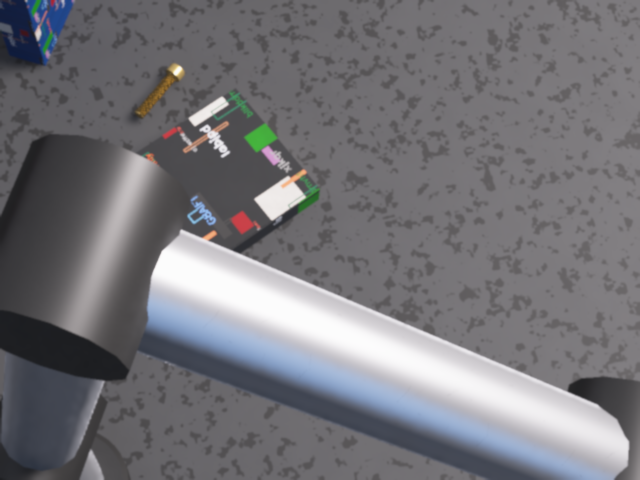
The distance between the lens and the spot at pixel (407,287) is 114.1 cm.
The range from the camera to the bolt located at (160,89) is 119.0 cm.
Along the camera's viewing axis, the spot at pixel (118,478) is 103.2 cm out.
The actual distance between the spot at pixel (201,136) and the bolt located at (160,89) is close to 6.6 cm.
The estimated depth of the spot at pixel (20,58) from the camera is 120.9 cm.
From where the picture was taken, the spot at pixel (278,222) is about 114.6 cm away.
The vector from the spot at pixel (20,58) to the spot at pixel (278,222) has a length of 28.9 cm.
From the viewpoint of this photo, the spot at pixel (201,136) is 116.2 cm away.
